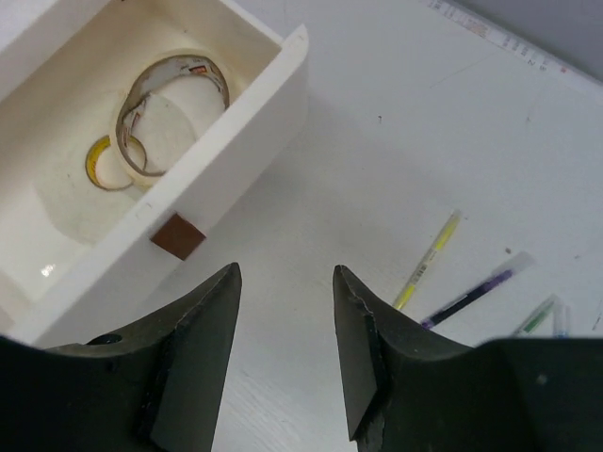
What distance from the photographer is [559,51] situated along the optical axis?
461 mm

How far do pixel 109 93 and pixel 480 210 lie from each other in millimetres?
374

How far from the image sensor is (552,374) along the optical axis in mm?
32

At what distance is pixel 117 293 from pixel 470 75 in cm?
45.2

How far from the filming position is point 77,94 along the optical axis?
237 millimetres

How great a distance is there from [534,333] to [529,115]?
25.2cm

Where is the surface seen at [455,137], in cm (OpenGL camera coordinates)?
(18.0, 11.0, -42.9)

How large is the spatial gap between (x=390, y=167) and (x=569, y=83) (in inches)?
9.98

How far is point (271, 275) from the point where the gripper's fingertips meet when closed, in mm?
253

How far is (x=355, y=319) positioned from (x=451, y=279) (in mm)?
336

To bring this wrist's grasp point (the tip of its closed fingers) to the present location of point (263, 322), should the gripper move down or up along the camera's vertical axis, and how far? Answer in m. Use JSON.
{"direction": "down", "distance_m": 0.079}

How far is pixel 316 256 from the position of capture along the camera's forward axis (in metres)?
0.403

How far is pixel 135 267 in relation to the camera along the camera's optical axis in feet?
0.649

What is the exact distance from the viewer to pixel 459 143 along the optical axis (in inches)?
16.81

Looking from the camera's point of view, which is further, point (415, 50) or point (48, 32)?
point (415, 50)

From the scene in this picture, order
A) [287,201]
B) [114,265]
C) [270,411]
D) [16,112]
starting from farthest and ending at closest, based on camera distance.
[287,201] > [270,411] > [16,112] > [114,265]

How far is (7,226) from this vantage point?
250 millimetres

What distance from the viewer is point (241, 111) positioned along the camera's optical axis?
0.638 feet

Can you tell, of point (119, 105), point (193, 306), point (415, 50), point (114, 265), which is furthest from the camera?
point (415, 50)

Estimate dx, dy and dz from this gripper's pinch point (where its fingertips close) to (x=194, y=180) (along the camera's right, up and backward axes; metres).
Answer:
(-0.048, 0.043, -0.039)

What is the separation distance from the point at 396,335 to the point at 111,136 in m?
0.231

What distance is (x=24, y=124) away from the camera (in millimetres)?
218

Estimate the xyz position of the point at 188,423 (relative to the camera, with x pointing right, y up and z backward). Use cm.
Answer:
(-2.6, -4.4, -8.3)

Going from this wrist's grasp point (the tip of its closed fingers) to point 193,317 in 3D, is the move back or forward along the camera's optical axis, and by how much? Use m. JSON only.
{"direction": "back", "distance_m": 0.061}

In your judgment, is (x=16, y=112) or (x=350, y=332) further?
(x=16, y=112)

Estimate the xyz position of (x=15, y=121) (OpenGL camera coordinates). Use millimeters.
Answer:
(-167, 64, -213)
